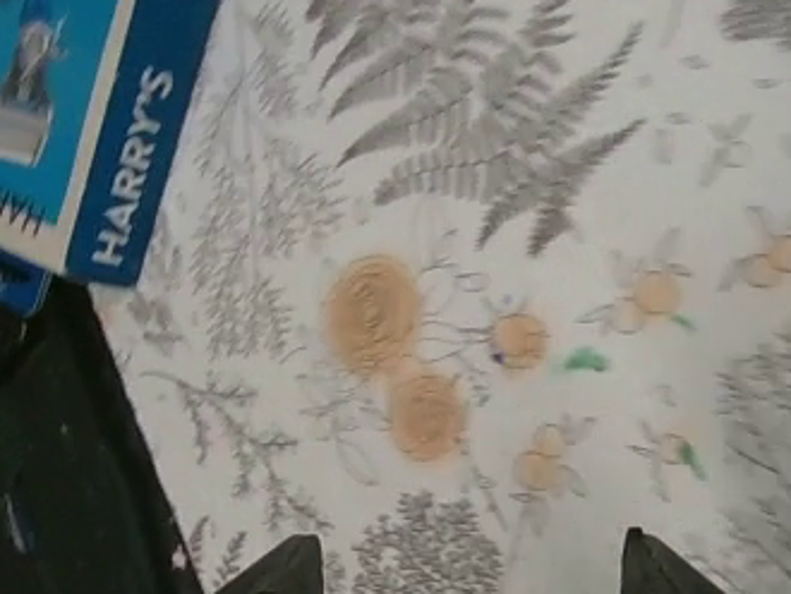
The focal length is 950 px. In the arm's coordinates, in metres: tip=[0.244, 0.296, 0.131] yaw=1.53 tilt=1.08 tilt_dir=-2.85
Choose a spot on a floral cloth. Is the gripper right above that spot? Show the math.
Floral cloth: at (770, 209)
Where the gripper would land: (703, 551)
Offset right in the picture ~ 0.021 m
Offset up in the picture ~ 0.088 m
Picture right, in the arm's axes = (cos(yaw), sin(yaw)) = (cos(1.53), sin(1.53)) = (0.041, 0.999)
Picture up, in the arm's axes = (-sin(yaw), cos(yaw)) = (-0.999, 0.041)
Move = offset right * picture right + offset up * picture up = 0.021 * (0.041, 0.999) + 0.088 * (-0.999, 0.041) = (-0.087, 0.025) m
New position = tip + move = (0.244, 0.296) + (-0.087, 0.025) = (0.157, 0.321) m
Length of the move = sqrt((-0.087)**2 + 0.025**2) = 0.091 m
Lined up (within 0.02 m)? 0.091 >= 0.02, so no
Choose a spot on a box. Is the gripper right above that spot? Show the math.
Box: at (77, 56)
Where the gripper would land: (703, 551)
Offset right in the picture ~ -0.220 m
Offset up in the picture ~ 0.180 m
Picture right, in the arm's axes = (cos(yaw), sin(yaw)) = (cos(1.53), sin(1.53)) = (0.041, 0.999)
Picture up, in the arm's axes = (-sin(yaw), cos(yaw)) = (-0.999, 0.041)
Move = offset right * picture right + offset up * picture up = -0.220 * (0.041, 0.999) + 0.180 * (-0.999, 0.041) = (-0.189, -0.212) m
New position = tip + move = (0.244, 0.296) + (-0.189, -0.212) = (0.055, 0.084) m
Length of the move = sqrt((-0.189)**2 + (-0.212)**2) = 0.284 m
Lined up (within 0.02 m)? 0.284 >= 0.02, so no
